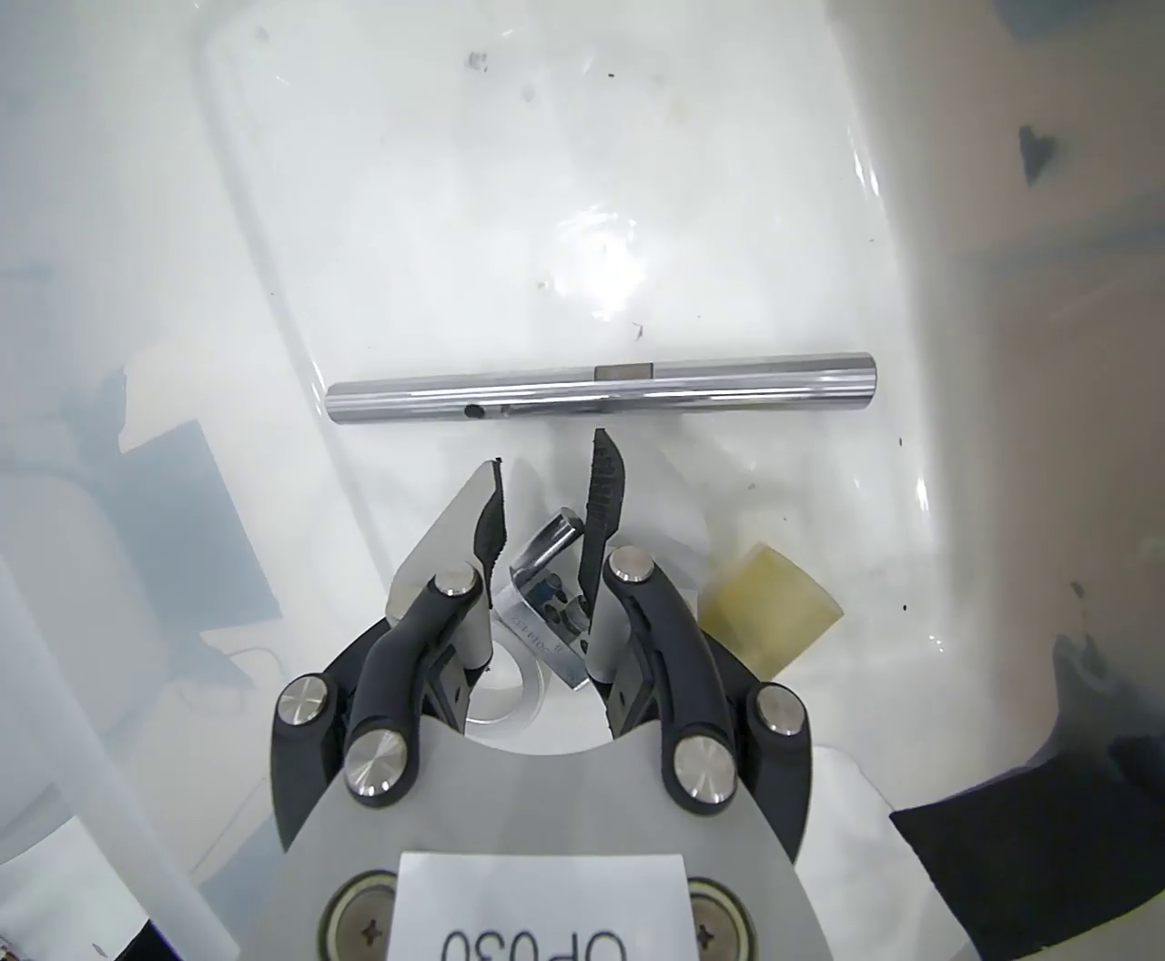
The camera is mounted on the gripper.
Tell me how far into the scene the steel rod sits, measured from the camera. Give it in cm. Roughly is fine.
~13 centimeters.
How long is the steel rod in reality? Give it in cm. Roughly is fine.
~17 centimeters.
Say the depth of the yellowish block. Give it in cm. Roughly is fine.
~13 centimeters.
i need the depth for the tray
Give it in cm. Roughly is fine.
~13 centimeters.
